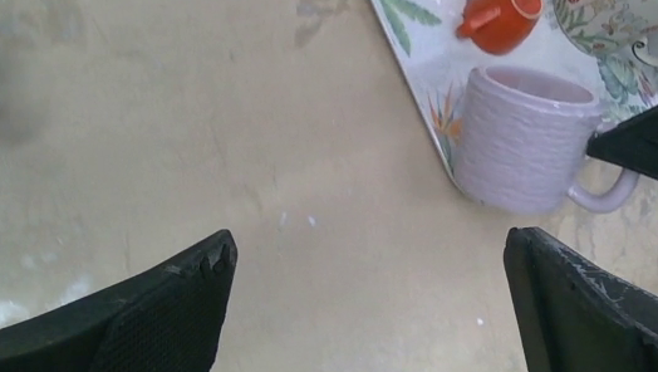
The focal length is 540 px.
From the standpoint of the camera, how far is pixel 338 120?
17.09 inches

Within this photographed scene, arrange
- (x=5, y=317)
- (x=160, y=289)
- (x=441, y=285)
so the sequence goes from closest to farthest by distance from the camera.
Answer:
(x=160, y=289) < (x=5, y=317) < (x=441, y=285)

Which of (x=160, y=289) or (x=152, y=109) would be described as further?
(x=152, y=109)

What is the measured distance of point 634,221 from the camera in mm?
527

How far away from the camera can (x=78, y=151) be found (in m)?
0.367

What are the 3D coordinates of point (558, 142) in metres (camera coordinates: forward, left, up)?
(0.343, -0.154, 0.029)

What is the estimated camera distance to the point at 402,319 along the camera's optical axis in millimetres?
419

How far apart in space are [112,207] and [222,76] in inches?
4.67

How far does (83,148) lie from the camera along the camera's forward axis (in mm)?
368

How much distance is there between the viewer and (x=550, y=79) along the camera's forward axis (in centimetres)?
38.9

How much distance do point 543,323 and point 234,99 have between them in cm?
32.2

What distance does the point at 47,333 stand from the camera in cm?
9.0

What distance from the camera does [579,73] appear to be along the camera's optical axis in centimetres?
53.3

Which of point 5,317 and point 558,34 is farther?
point 558,34

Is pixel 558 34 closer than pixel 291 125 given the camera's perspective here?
No

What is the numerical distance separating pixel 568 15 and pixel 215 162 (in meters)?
0.386

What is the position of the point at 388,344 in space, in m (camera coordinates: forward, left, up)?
(0.412, -0.046, -0.119)

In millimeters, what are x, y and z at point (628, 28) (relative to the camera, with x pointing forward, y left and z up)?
(485, -294, 155)

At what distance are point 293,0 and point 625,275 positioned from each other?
0.412m

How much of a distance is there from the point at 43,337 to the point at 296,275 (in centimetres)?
31.4

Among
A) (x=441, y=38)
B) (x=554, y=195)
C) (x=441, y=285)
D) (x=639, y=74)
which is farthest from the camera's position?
(x=639, y=74)

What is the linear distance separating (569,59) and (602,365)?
0.514 m

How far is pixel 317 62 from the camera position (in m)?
0.437
